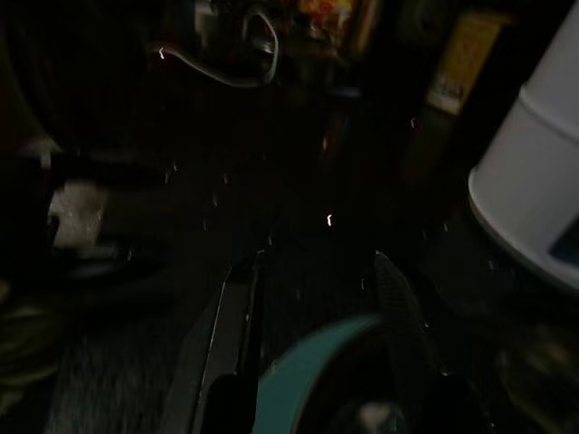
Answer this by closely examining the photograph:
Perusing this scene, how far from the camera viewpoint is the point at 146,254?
0.799 feet

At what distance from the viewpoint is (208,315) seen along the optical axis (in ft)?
0.258

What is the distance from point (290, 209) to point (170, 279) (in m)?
0.129

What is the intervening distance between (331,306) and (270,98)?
0.383 meters

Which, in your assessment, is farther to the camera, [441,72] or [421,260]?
[441,72]

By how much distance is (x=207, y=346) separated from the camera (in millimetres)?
71

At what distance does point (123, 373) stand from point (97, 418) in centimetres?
2.2

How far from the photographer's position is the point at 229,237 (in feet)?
0.918

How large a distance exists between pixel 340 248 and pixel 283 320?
9.2 centimetres

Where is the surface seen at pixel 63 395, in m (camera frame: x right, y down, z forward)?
(-0.106, 0.088, 0.172)

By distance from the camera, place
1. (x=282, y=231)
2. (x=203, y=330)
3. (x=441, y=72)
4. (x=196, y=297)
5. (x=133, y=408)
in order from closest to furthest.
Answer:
(x=203, y=330) < (x=133, y=408) < (x=196, y=297) < (x=282, y=231) < (x=441, y=72)

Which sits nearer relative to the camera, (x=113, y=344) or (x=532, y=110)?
(x=113, y=344)

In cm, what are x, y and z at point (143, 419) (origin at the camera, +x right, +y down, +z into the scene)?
(-6.7, 9.7, 16.8)

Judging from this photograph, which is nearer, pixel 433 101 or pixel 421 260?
pixel 421 260

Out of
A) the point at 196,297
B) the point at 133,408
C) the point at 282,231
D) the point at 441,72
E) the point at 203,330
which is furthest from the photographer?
the point at 441,72

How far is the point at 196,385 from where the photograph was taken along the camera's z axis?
0.064 m

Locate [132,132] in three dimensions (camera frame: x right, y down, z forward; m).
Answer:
(-0.166, -0.081, 0.390)

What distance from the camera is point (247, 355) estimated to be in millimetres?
71

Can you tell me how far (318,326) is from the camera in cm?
22.5

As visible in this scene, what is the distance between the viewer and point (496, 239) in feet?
1.147

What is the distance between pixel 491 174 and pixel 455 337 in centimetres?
34.3

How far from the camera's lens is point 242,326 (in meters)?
0.075

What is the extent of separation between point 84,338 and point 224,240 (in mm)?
112
